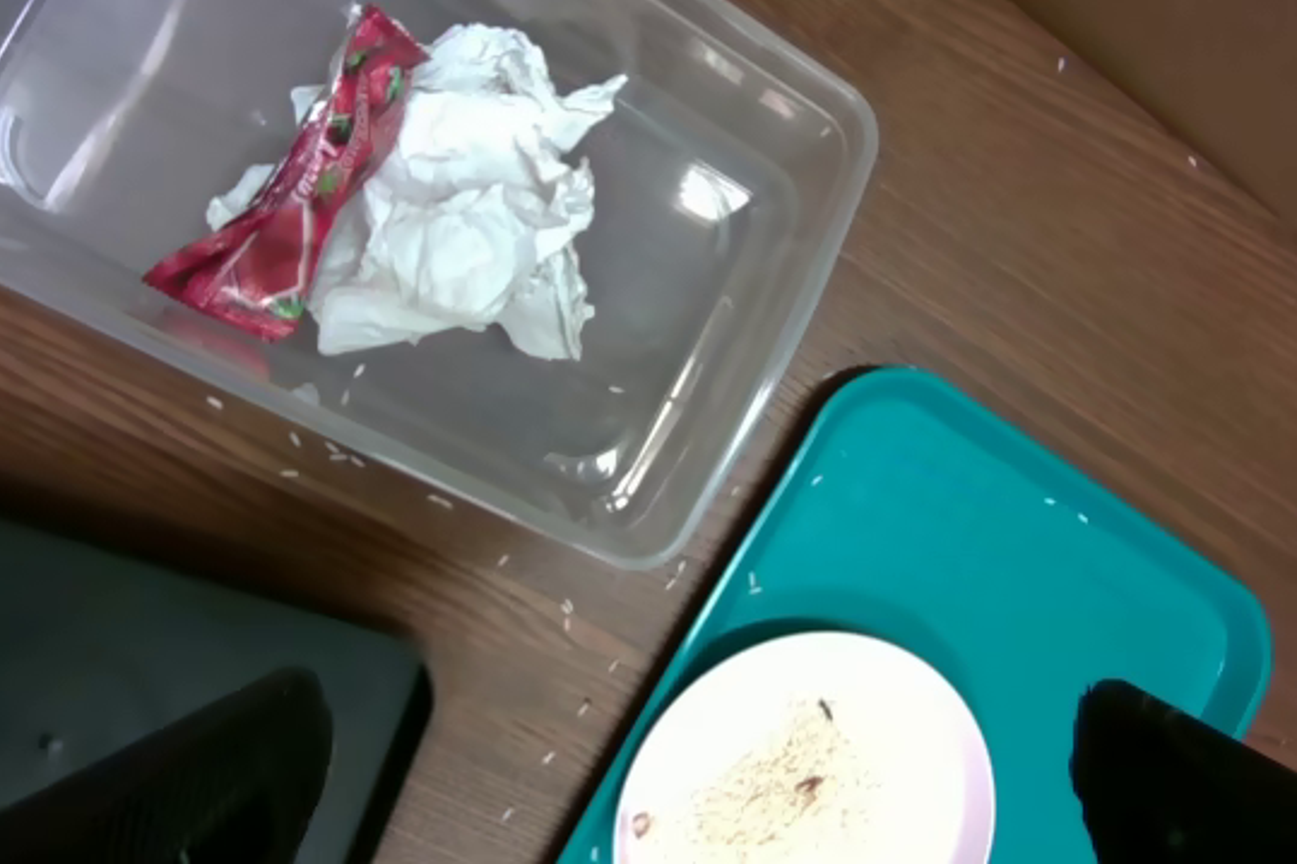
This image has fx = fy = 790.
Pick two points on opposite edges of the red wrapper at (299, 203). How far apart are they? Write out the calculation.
True span ~ 12.9 cm
Edge pixels: (210, 315), (423, 51)
Apparent span = sqrt((423 - 210)**2 + (315 - 51)**2) = 339 px
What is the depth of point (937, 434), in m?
0.40
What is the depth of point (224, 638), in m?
0.32
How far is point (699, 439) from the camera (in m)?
0.35
